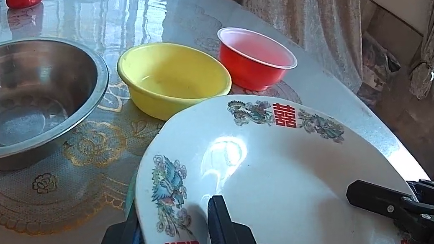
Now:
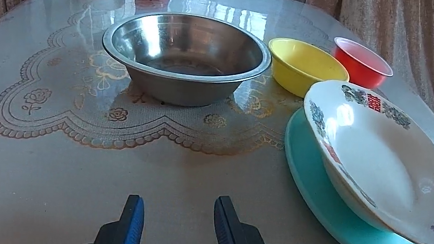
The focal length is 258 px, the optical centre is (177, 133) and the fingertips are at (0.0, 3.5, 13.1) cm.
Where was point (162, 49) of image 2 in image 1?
out of view
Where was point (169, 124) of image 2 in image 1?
out of view
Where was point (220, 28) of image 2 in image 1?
[55, 50]
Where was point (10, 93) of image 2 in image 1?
out of view
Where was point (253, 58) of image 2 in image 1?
[90, 86]
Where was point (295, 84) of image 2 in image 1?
[156, 108]
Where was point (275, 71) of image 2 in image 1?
[131, 93]
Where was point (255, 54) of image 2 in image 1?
[92, 81]
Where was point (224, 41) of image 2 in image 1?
[61, 67]
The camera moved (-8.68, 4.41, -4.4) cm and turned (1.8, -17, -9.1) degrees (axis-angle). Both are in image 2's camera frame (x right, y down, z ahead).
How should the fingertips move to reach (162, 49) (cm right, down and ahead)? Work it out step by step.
In image 1: out of view, so can't triangulate
Estimated depth ≈ 30.4 cm
Right of the camera ≈ -1.9 cm
Down from the camera ≈ -10.4 cm
Offset = (right, down, depth) − fingertips = (-1.9, -10.4, 30.4) − (0.0, 3.5, 13.1) = (-1.9, -13.9, 17.3) cm
Between the fingers? no
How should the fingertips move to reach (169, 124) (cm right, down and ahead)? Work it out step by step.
In image 1: out of view, so can't triangulate
Estimated depth ≈ 23.3 cm
Right of the camera = (x − centre x) × depth / focal length = (169 − 177) × 23.3 / 258 = -0.7 cm
Down from the camera = (y − centre y) × depth / focal length = (124 − 133) × 23.3 / 258 = -0.8 cm
Offset = (right, down, depth) − fingertips = (-0.7, -0.8, 23.3) − (0.0, 3.5, 13.1) = (-0.7, -4.3, 10.2) cm
Between the fingers? no
